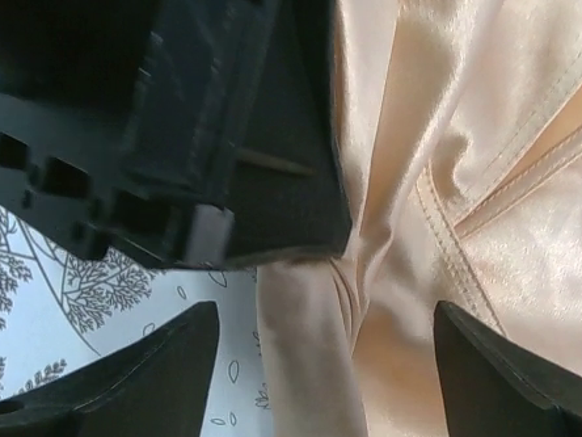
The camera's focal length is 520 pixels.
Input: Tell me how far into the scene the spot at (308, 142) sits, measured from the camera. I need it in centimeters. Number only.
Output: 12.9
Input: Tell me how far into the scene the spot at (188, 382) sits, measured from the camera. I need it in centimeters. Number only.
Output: 11.7
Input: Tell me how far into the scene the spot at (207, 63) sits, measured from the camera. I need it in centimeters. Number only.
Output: 7.4
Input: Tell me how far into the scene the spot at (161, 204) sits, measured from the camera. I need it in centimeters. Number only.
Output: 7.3
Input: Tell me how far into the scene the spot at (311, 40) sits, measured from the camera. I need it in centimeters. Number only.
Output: 11.5
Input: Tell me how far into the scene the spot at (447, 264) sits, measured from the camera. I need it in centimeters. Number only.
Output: 17.3
